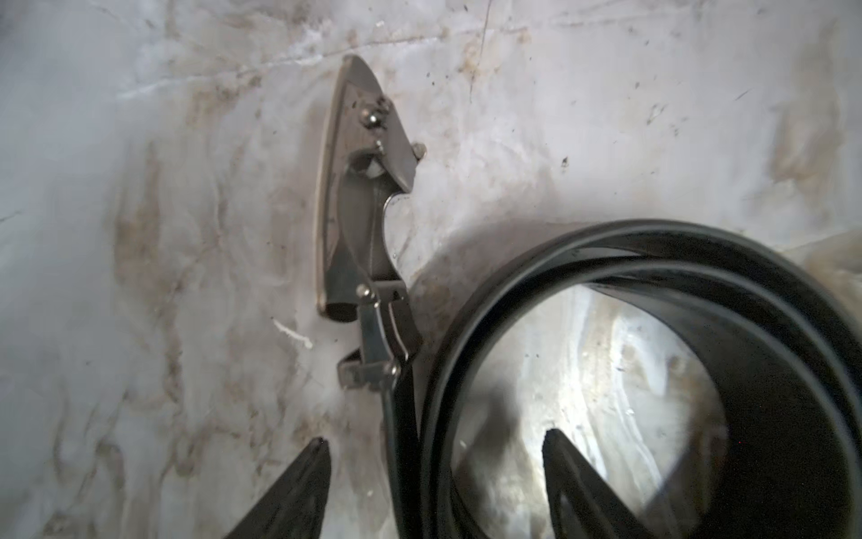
gripper-frame up/down to the looped black leather belt @ 773,339: 36 mm up
fingertips to the looped black leather belt @ 773,339 along approach axis: 7 mm
the looped black leather belt @ 773,339 side relative to gripper (left/right): right
